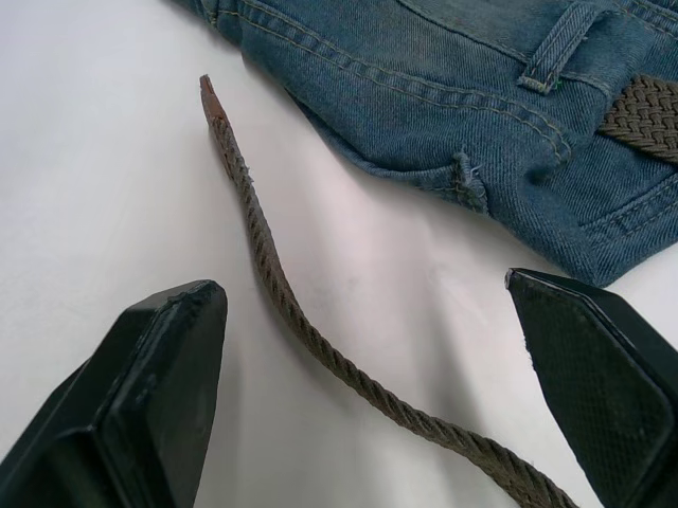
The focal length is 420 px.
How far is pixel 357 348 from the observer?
13.1 cm

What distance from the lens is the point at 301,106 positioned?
0.578ft

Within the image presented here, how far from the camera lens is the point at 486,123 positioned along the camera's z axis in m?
0.144

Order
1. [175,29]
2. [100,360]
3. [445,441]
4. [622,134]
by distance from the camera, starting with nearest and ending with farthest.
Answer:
[100,360]
[445,441]
[622,134]
[175,29]

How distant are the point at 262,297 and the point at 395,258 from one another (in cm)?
4.7

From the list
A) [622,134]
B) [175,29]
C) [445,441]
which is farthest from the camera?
[175,29]

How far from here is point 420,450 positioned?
11.9 cm

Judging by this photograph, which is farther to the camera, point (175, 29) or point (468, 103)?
point (175, 29)

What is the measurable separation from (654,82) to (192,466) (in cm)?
19.9

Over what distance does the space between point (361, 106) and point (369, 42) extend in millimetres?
31

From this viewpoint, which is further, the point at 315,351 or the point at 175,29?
the point at 175,29

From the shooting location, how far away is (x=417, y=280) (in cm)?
14.0

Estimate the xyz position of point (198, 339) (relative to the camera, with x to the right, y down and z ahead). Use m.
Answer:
(-0.026, 0.017, 0.078)

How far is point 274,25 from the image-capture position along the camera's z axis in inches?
6.92

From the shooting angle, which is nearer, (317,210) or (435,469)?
(435,469)

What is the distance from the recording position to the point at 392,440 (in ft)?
0.393

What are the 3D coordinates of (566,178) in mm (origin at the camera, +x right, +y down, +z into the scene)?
(79, -25, 144)

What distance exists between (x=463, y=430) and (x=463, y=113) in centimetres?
10.5

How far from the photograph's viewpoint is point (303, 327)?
0.128m

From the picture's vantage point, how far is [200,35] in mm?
198

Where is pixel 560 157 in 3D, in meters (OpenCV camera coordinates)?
(0.076, -0.032, 0.140)

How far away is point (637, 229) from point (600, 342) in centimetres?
9.1

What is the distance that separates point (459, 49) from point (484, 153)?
0.179 ft
